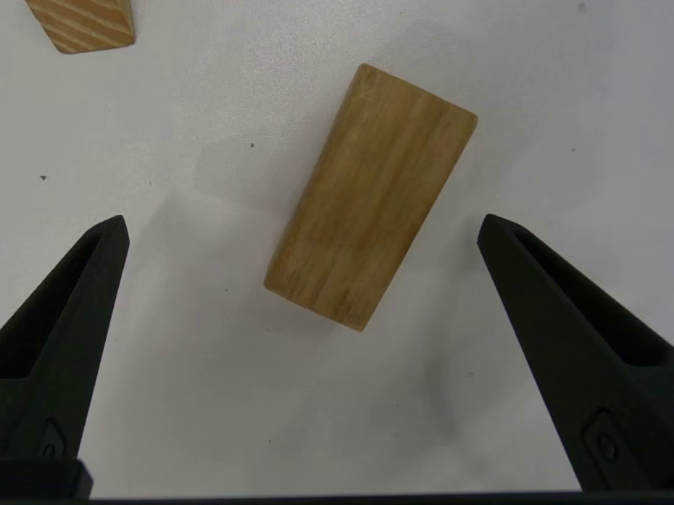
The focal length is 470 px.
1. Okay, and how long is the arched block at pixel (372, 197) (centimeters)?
approx. 6 centimeters
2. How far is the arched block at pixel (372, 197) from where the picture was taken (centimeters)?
approx. 11 centimeters
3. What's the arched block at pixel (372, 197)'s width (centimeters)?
approx. 3 centimeters
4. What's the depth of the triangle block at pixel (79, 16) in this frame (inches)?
approx. 5 inches
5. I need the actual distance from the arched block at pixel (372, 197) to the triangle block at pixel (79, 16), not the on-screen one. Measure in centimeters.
approx. 10 centimeters
